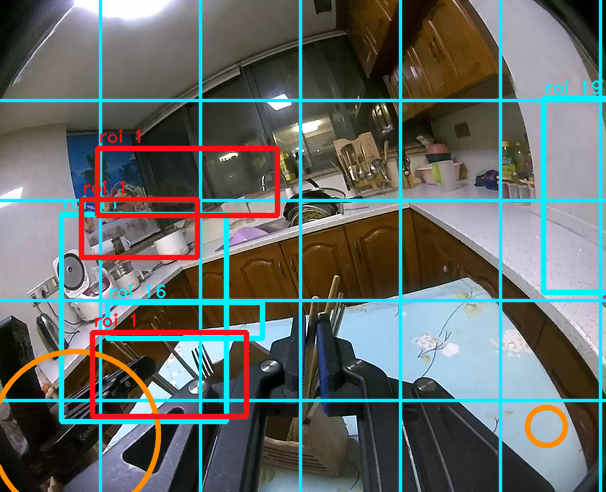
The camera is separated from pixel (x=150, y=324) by 1.018 metres.
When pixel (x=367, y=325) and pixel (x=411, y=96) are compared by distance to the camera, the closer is pixel (x=367, y=325).
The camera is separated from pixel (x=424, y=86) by 0.821 metres.
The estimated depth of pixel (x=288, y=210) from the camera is 1.314 metres.
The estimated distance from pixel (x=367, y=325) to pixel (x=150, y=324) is 1.148 metres.
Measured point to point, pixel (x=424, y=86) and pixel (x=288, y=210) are 1.040 metres apart.
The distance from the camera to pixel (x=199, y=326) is 1.411 metres.
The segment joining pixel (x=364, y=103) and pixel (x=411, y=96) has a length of 0.538 metres.
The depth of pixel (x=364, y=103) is 1.470 metres.
